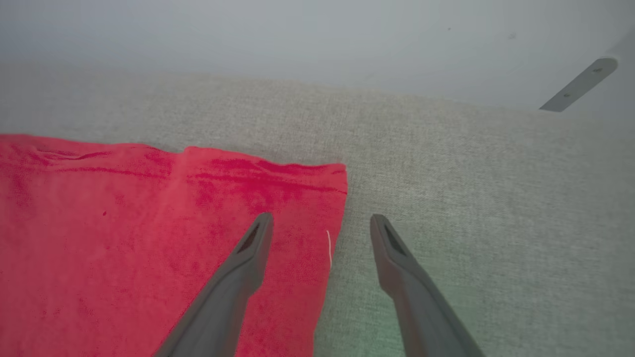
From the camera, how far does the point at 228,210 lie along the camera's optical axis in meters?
0.179

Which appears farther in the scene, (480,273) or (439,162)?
(439,162)

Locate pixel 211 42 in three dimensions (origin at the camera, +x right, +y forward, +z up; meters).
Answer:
(-0.126, 0.291, 0.160)

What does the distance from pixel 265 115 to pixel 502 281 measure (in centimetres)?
20.1

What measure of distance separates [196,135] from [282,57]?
162 millimetres

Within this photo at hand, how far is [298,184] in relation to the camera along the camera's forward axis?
0.189m

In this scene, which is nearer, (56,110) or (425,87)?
(56,110)

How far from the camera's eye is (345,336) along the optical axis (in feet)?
0.453

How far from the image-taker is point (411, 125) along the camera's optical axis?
0.196 metres

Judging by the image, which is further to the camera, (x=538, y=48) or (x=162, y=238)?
(x=538, y=48)

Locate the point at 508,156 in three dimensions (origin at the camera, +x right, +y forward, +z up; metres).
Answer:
(0.146, 0.187, 0.015)

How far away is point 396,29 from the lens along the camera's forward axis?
0.832 feet

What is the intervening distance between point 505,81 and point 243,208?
1.116ft

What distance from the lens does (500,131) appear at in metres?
0.192

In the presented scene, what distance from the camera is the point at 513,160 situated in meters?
0.185

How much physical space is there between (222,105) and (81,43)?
0.900 ft

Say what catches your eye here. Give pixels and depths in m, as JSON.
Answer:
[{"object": "pale bare wall", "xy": [297, 34], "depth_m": 0.271}]

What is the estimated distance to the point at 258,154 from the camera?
195mm
